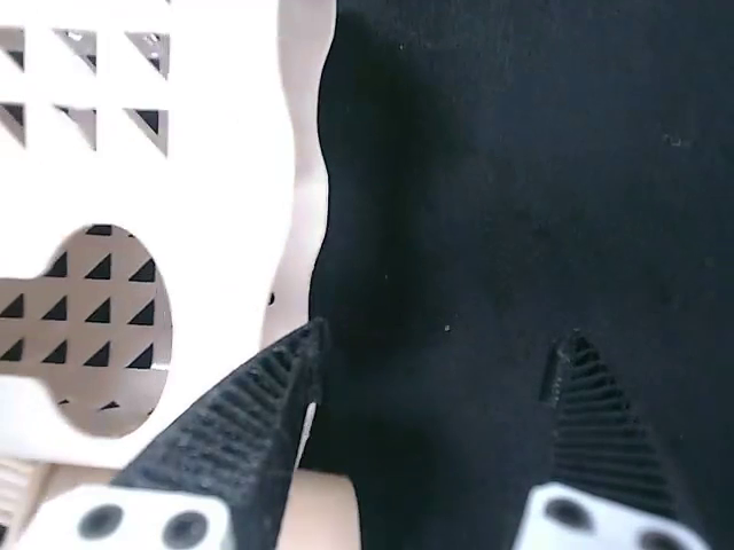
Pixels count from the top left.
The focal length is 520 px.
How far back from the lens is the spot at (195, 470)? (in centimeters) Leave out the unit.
8.6
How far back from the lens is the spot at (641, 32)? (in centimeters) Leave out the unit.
17.4
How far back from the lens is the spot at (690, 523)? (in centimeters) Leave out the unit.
7.5
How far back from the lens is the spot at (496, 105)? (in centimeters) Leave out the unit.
17.7
